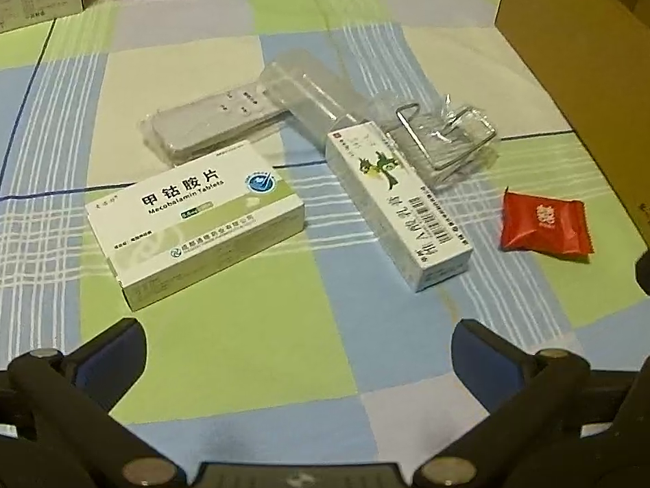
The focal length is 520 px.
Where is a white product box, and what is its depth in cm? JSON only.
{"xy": [166, 231], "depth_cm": 29.0}
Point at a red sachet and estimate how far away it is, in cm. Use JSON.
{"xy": [548, 225], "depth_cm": 32.1}
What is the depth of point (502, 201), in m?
0.354
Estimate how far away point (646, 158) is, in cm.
32.2
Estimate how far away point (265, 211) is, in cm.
30.5
